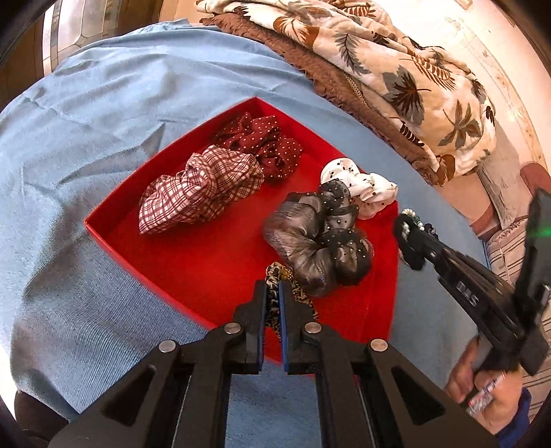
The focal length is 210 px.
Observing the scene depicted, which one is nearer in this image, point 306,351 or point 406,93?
point 306,351

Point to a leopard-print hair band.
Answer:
(275,272)

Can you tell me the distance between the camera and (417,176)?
440mm

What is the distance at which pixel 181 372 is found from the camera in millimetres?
55

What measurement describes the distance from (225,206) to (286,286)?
0.10 metres

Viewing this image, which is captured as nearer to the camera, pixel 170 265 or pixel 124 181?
pixel 124 181

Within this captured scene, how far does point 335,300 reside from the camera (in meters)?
0.18

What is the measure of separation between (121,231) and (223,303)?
93mm

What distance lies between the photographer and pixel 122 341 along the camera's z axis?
93 mm

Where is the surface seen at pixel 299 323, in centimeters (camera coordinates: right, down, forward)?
(1.0, 3.6, 7.7)

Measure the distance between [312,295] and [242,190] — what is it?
95 millimetres

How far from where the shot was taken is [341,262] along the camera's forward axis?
14.7 centimetres

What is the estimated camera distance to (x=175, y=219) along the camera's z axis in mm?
113

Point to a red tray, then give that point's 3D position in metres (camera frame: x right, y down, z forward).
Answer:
(206, 262), at (-0.049, 0.023, 0.148)

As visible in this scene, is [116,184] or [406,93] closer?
[116,184]

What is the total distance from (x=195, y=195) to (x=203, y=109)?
0.633 feet

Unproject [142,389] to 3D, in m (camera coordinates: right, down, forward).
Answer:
(-0.040, 0.048, 0.041)

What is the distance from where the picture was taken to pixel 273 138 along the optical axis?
0.654 feet

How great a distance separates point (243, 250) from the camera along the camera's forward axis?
165mm
